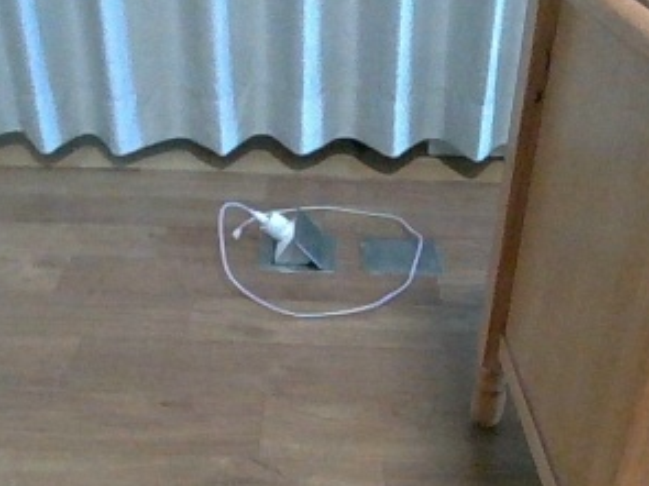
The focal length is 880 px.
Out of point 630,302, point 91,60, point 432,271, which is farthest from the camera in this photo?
point 91,60

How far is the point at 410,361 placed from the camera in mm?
1097

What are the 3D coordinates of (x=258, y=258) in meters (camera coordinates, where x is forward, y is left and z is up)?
(1.334, 0.099, -0.026)

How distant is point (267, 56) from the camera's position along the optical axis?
157.9 cm

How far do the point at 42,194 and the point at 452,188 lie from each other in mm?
717

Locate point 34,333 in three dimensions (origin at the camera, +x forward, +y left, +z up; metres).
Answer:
(1.125, 0.374, -0.117)

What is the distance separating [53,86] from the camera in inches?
62.36

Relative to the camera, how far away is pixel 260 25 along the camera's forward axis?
1.550 metres

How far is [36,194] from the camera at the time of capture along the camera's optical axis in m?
1.523

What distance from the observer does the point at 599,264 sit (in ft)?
1.905

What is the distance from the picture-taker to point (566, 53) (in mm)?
686

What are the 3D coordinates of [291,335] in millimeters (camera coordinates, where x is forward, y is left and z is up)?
(1141, 43, -122)

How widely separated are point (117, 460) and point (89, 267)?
44.7 centimetres

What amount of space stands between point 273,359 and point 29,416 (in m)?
0.298

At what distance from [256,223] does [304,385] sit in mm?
459

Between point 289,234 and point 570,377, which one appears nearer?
point 570,377

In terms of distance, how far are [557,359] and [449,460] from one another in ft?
0.913

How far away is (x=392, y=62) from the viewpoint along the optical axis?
1.565 m

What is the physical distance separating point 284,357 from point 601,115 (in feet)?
1.967

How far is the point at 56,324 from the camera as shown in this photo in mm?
1144

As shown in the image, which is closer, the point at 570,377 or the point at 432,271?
the point at 570,377

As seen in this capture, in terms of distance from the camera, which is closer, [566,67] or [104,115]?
[566,67]

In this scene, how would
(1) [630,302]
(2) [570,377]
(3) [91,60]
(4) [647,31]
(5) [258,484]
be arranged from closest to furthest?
1. (4) [647,31]
2. (1) [630,302]
3. (2) [570,377]
4. (5) [258,484]
5. (3) [91,60]
